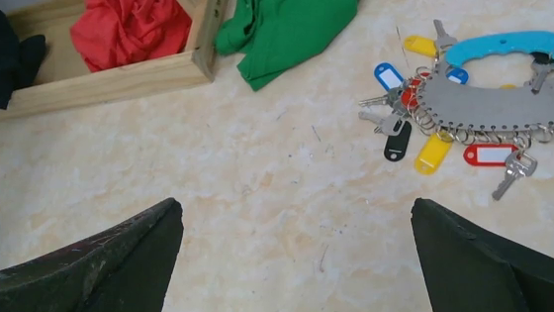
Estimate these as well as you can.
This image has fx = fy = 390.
How far off are the gripper fingertips from the red-tagged key seen at (478, 154)?
about 27.5 cm
Identify whether the yellow tag seen at (433, 153) is left or right of the gripper in the image.
right
fingertips to the yellow tag seen at (433, 153), forward component along the approach axis only?
about 16.3 cm
Side offset from my fingertips to the silver key seen at (517, 168)?
19.4 cm right
